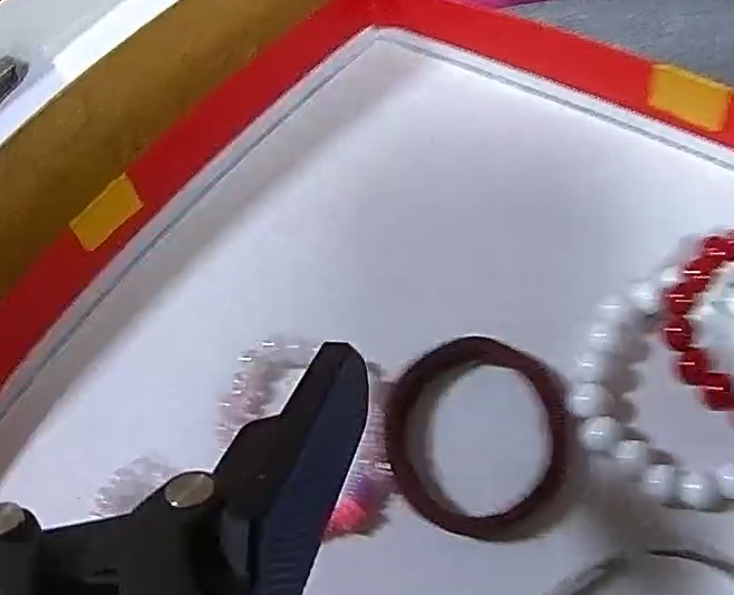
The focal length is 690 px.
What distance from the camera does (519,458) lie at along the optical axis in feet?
0.543

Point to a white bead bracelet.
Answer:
(600, 406)

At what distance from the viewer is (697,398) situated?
0.160m

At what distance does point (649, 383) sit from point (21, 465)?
0.192m

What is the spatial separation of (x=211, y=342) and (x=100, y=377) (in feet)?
0.135

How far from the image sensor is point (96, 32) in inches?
12.47

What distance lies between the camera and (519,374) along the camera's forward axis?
176 millimetres

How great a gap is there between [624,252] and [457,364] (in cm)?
5.9

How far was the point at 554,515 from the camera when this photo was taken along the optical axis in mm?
155

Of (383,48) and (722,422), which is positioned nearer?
(722,422)

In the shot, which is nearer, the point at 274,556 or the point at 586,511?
the point at 274,556

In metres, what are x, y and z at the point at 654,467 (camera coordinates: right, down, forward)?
(0.066, 0.043, 0.152)

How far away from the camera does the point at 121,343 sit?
0.215 m

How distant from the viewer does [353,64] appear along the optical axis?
260mm

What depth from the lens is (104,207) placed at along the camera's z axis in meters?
0.217

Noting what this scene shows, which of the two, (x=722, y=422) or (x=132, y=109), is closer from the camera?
(x=722, y=422)

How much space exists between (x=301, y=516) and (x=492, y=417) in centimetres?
9.1

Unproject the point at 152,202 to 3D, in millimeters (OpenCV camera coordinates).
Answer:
(-76, -30, 229)

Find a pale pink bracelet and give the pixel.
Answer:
[259, 383]

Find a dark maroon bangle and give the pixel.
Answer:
[476, 445]
